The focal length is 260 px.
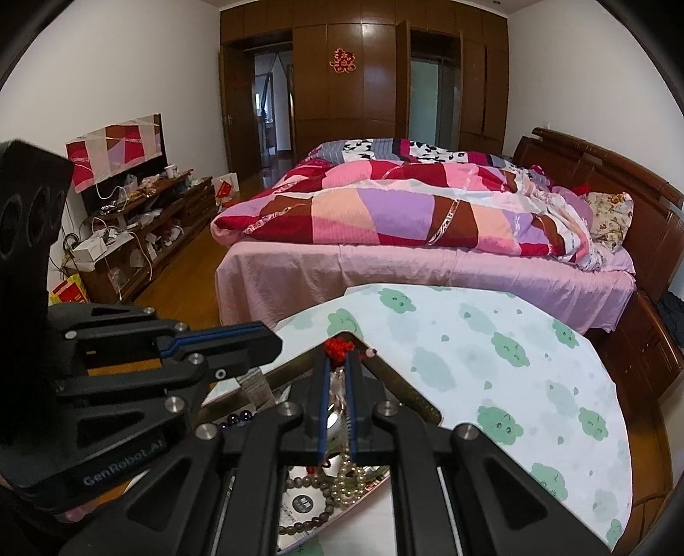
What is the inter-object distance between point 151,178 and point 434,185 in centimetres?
181.7

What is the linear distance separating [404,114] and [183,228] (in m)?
2.526

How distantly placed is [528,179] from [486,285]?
104.0 centimetres

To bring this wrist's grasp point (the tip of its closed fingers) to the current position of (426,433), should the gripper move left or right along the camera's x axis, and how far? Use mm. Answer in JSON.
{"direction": "right", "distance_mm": 28}

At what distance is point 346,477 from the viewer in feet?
0.597

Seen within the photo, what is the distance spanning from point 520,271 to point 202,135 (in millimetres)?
3037

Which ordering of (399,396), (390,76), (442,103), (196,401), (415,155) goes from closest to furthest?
(196,401) → (399,396) → (415,155) → (390,76) → (442,103)

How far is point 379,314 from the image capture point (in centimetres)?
37.1

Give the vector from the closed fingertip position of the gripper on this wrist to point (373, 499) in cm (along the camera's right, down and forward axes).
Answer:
(3.6, 15.7, 5.6)

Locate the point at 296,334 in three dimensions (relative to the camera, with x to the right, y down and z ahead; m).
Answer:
(-0.049, 0.056, 0.342)

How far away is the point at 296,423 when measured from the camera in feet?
0.246

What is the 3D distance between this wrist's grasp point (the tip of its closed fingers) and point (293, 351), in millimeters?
202

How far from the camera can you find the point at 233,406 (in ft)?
0.789

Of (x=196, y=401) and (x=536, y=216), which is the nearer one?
(x=196, y=401)

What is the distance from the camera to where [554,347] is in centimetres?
29.2

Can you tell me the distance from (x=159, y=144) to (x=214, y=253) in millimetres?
1112

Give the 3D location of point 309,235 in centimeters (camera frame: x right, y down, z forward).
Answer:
(-7.8, -18.0, 82.0)

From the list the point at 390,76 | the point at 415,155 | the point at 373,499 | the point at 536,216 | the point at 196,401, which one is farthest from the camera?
the point at 390,76

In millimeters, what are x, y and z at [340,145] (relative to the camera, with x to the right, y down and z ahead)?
(51, -1066, 1699)

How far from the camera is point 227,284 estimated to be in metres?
0.877

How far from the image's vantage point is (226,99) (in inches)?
95.04

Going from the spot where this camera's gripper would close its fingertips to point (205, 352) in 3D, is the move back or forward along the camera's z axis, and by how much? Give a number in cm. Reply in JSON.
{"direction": "back", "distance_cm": 2.6}

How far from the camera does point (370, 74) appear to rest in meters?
2.228

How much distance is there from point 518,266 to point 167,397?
1.002m

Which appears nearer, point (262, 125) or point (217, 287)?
point (217, 287)

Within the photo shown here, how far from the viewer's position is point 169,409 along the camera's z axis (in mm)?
65

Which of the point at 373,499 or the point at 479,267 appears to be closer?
the point at 373,499
